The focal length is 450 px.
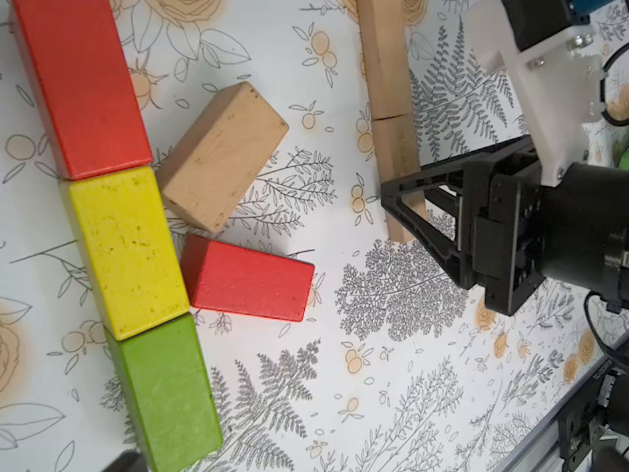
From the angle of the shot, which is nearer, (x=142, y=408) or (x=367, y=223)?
(x=142, y=408)

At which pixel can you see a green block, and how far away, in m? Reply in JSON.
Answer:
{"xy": [169, 395], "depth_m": 0.196}

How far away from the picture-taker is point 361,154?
0.28 m

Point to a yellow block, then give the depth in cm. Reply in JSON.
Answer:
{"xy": [128, 249], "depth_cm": 18.1}

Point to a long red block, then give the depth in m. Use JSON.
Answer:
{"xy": [78, 82], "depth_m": 0.167}

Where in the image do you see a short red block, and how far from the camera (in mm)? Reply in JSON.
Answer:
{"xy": [249, 277], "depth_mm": 211}

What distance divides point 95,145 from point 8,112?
3.9 cm

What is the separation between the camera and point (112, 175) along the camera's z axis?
0.18 m

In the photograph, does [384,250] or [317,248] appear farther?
[384,250]

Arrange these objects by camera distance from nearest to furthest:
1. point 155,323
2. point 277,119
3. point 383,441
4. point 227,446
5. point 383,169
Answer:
point 155,323 → point 277,119 → point 227,446 → point 383,169 → point 383,441

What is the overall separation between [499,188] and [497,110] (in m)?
0.17

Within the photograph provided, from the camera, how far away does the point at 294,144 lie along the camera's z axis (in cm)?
25.0

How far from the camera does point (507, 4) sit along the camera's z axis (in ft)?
0.61

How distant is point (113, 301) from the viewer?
0.18 metres

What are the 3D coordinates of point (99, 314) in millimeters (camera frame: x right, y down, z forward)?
(-91, 31, 206)

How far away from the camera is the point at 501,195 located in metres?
0.20

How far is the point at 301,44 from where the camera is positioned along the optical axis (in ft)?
0.81

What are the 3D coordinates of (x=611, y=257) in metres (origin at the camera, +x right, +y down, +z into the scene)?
(0.132, 0.009, 0.187)

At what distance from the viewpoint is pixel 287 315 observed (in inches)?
8.85

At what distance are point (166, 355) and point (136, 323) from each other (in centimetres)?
1.8

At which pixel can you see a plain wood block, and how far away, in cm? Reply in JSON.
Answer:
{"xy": [224, 156], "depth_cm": 19.8}

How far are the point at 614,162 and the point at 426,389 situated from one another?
13.79 inches
